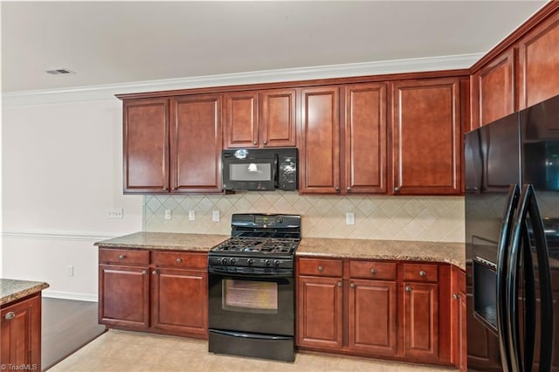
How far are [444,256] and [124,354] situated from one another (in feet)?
9.27

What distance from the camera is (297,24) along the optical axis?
230cm

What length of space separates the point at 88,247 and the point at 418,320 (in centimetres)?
380

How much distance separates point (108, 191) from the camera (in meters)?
3.80

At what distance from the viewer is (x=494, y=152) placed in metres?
1.44

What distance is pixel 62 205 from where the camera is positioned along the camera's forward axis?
396 centimetres

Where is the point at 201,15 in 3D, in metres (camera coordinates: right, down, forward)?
(-0.55, -1.20, 2.17)

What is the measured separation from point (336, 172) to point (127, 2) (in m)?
2.05

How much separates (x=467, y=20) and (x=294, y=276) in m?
2.37

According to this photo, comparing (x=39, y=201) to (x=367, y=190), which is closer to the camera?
(x=367, y=190)

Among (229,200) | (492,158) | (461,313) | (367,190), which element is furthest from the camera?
(229,200)

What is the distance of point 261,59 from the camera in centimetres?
296

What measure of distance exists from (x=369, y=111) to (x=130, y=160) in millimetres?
2483

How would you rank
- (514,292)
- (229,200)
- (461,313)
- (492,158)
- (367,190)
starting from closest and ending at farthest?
(514,292) → (492,158) → (461,313) → (367,190) → (229,200)

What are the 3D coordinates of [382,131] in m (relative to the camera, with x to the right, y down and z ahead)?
(0.92, -0.49, 2.78)

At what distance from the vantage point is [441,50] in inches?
109

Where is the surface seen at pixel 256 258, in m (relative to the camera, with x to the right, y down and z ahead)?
(-0.19, 0.61, 2.60)

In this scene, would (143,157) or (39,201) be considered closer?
(143,157)

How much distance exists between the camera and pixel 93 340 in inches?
116

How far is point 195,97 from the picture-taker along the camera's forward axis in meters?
3.13

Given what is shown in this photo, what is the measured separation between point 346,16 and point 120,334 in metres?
3.46

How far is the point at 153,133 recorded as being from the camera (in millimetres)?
3227

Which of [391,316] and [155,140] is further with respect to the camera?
[155,140]
